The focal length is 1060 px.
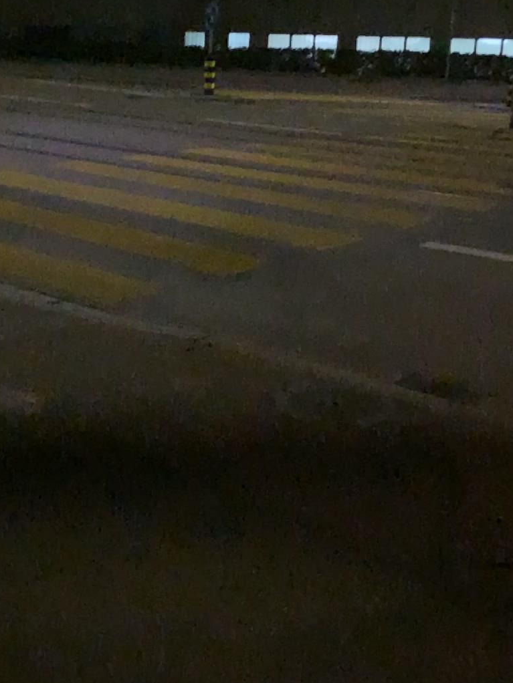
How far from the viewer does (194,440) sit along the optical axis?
13.7 feet

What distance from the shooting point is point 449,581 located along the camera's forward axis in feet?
10.1

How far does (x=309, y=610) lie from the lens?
2.88m

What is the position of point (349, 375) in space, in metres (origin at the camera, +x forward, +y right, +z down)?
(5.04, 0.43, 0.16)

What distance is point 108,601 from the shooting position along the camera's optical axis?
2894mm

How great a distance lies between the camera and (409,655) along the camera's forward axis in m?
2.68

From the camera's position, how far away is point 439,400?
187 inches

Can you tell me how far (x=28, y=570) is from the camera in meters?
3.05

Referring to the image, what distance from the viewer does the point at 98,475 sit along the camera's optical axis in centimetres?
382

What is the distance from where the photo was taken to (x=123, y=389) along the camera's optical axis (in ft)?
15.3
